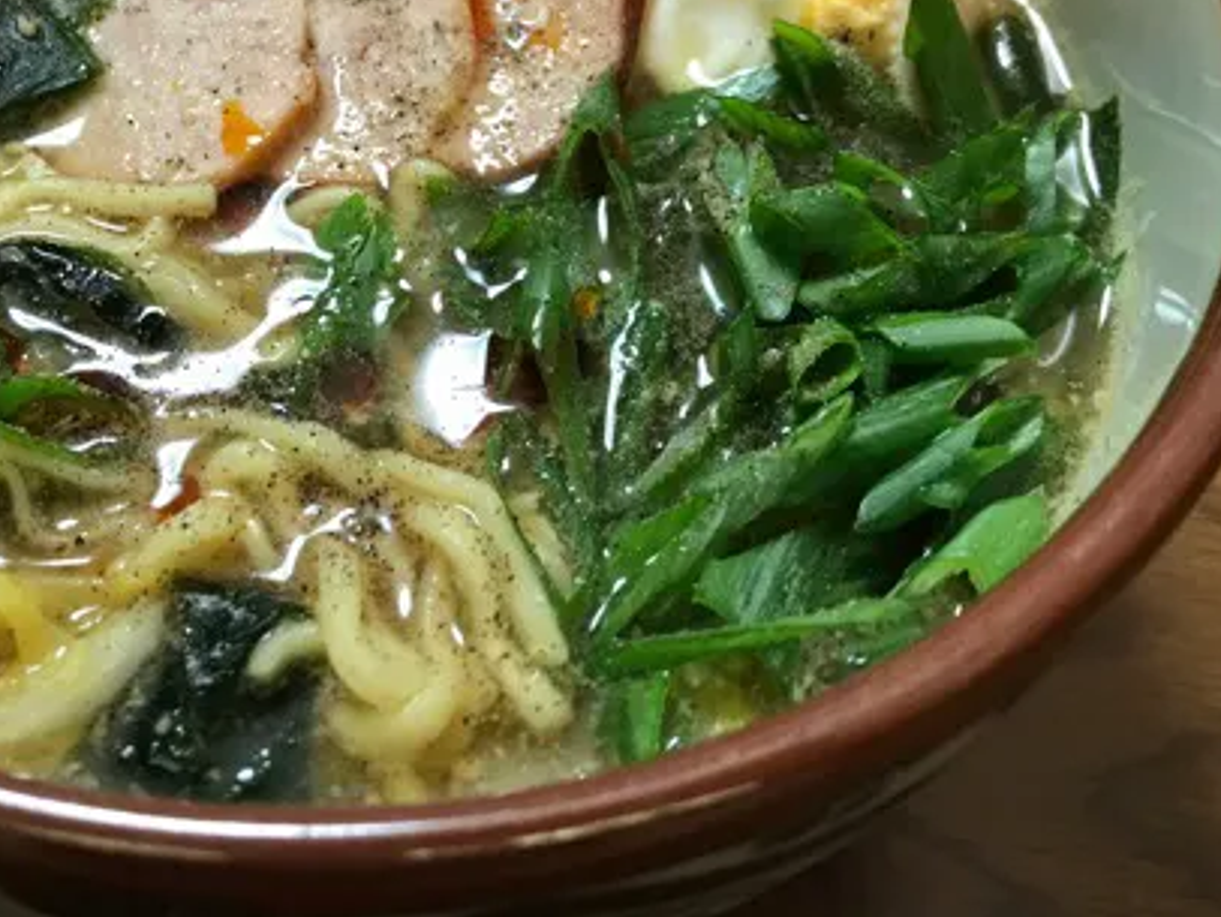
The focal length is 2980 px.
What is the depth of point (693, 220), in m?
0.315
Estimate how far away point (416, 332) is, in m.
0.311
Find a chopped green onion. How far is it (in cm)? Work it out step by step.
Location: (951, 338)
Endpoints: (873, 332), (1030, 341)
Apparent size = sqrt((1030 - 873)**2 + (341 - 332)**2) = 157 px
Physical size ~ 1.5 cm
Depth = focal length * physical size / apparent size = 2980 * 1.5 / 157 = 28.5 cm
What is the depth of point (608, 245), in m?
0.316
